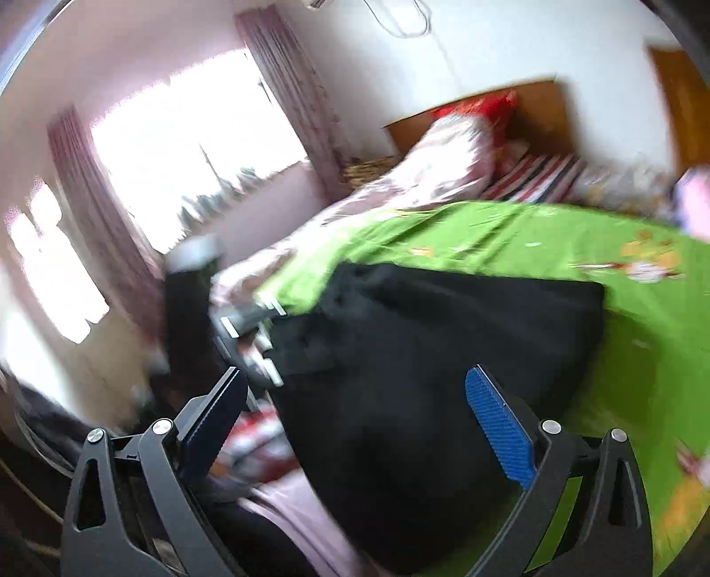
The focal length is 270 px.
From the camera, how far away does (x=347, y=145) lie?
7.786ft

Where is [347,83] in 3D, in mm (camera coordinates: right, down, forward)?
(-45, -1923, 1939)

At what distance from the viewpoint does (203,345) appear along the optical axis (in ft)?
0.62

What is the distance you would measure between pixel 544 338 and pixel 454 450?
12.0cm

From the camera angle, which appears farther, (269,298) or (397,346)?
(269,298)

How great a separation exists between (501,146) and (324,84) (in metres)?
2.00

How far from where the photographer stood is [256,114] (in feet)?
6.73

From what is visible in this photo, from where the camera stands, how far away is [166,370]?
7.12 inches

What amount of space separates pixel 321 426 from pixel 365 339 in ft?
0.33

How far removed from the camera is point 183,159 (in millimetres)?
1834

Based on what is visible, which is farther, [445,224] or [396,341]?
[445,224]

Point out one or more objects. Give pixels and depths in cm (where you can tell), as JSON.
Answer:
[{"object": "window", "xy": [187, 147]}, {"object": "curtains", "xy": [284, 84], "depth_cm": 194.1}]

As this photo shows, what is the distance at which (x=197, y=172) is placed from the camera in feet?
6.35

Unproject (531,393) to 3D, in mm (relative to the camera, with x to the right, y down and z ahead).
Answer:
(128, 69, 156)

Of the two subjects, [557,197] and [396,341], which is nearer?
[396,341]

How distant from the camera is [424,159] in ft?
4.53

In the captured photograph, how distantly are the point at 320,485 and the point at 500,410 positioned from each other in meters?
0.16

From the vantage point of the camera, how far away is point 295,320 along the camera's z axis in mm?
303
